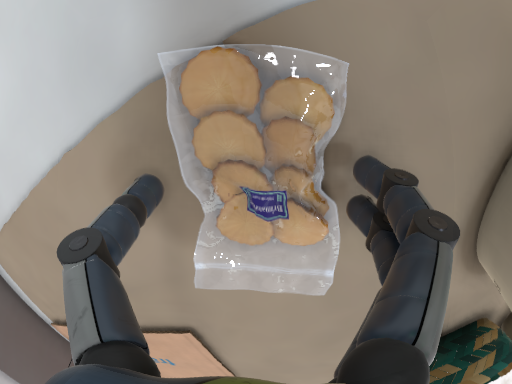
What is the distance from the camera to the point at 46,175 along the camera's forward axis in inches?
6.19

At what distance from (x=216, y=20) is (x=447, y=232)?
0.138 m

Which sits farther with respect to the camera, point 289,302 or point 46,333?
point 46,333

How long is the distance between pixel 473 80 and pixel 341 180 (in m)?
0.117

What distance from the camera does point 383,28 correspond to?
103 millimetres

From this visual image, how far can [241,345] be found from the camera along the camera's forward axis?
0.883 ft

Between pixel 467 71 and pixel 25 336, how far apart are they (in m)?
0.682

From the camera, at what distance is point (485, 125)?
12.3 centimetres

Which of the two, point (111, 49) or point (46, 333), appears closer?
point (111, 49)

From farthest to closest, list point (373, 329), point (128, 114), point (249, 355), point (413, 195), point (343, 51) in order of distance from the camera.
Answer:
1. point (249, 355)
2. point (128, 114)
3. point (343, 51)
4. point (413, 195)
5. point (373, 329)

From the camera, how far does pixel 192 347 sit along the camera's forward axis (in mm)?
268

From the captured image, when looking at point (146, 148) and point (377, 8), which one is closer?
point (377, 8)

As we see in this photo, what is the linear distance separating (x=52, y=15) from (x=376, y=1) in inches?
7.84

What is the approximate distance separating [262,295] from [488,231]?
21.4 centimetres

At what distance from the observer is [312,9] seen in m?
0.102

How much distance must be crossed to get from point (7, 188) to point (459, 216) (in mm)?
427

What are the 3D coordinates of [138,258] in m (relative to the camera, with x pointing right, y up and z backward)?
(-0.101, -0.057, -0.196)

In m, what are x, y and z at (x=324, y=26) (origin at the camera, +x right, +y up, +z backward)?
(0.035, 0.084, -0.106)

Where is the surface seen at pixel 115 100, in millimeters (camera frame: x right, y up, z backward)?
(-87, 57, -133)

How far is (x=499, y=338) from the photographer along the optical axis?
0.206 meters

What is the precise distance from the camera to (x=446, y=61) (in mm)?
107

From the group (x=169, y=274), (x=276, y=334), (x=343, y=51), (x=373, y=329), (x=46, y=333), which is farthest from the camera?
(x=46, y=333)

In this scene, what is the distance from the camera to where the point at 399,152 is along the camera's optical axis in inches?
5.48
